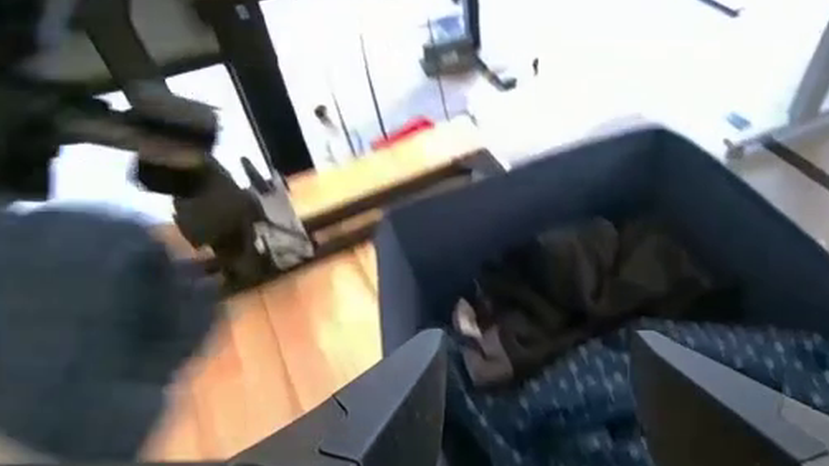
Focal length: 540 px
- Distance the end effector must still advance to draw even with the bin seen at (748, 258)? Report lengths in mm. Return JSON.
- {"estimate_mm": 295}
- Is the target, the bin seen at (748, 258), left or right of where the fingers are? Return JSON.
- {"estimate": "right"}
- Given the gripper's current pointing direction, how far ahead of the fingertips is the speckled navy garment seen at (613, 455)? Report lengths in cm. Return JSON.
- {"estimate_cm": 14.5}
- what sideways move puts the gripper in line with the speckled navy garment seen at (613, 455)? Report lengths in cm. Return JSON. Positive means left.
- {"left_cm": -5.8}
